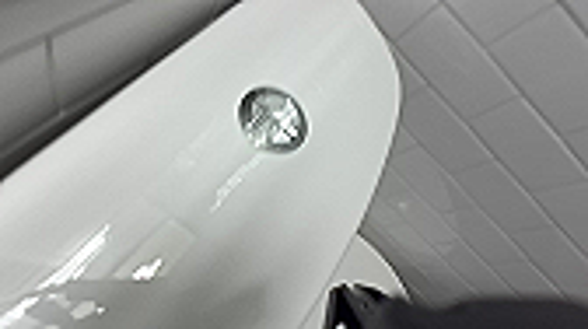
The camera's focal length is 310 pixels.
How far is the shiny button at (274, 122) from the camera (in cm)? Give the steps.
Physical span ≈ 5.4 cm
Edge pixels: (247, 95), (297, 144)
Span in the image = √((297 − 247)² + (144 − 95)²) = 70 px
Distance from the camera = focal length × physical span ÷ span in the image = 310 × 5.4 ÷ 70 = 23.9 cm
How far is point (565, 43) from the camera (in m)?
0.321
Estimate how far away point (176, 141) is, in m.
0.205
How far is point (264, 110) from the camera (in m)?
0.241
